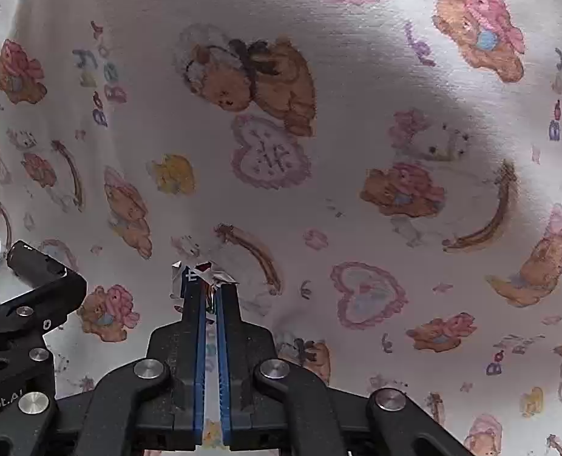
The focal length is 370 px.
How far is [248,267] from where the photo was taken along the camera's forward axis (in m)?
0.14

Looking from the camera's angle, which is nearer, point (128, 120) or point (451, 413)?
point (128, 120)

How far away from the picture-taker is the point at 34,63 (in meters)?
0.10

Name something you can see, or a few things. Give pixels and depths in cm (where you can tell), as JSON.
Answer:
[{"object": "cylinder", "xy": [34, 265], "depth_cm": 16.7}, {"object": "paper scrap", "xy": [223, 276]}]

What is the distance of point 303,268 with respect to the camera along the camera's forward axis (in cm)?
14.4

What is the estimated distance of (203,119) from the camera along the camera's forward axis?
0.337ft

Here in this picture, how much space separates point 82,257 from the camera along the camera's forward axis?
175 mm

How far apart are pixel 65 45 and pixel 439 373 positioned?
204 millimetres

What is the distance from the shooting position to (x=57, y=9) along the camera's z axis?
85mm

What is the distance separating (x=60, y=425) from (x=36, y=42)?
120mm

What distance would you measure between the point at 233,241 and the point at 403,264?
0.204 feet

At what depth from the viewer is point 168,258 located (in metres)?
0.16

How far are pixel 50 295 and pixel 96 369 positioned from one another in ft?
0.14

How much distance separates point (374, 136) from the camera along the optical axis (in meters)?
0.09

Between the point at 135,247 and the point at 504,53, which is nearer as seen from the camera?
the point at 504,53

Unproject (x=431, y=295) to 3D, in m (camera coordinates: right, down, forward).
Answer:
(0.059, 0.026, 0.135)

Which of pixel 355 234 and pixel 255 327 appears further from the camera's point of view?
pixel 355 234

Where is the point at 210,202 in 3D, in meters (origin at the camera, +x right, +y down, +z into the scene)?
(-0.024, -0.009, 0.125)
